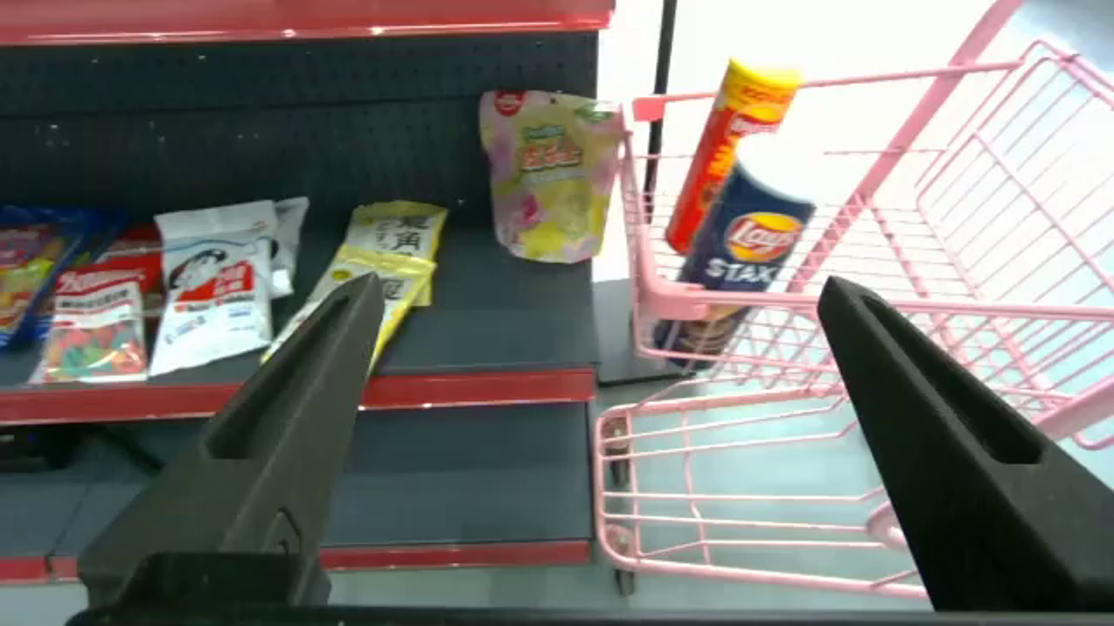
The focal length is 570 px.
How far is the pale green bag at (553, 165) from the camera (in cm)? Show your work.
Real span ≈ 20.4 cm
Edge pixels: (553, 93), (553, 261)
Span in the image = 261 − 93 = 168 px
Depth = focal length × real span ÷ span in the image = 570 × 20.4 ÷ 168 = 69.2 cm
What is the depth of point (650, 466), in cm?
111.9
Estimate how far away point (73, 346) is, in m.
0.654
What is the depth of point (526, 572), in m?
0.988
